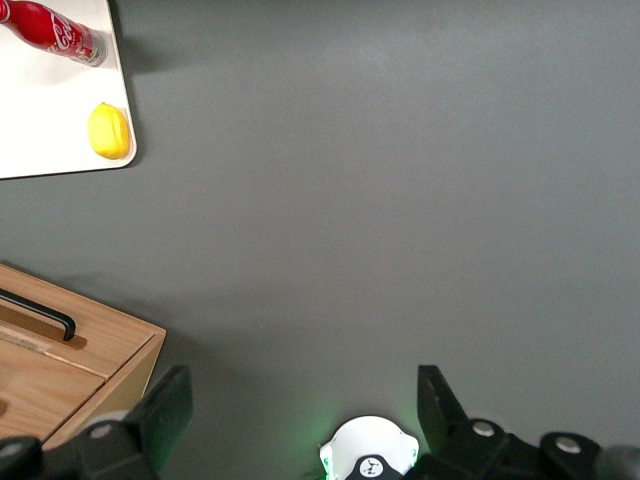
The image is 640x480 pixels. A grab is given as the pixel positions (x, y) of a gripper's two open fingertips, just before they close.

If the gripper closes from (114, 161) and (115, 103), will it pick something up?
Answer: Yes

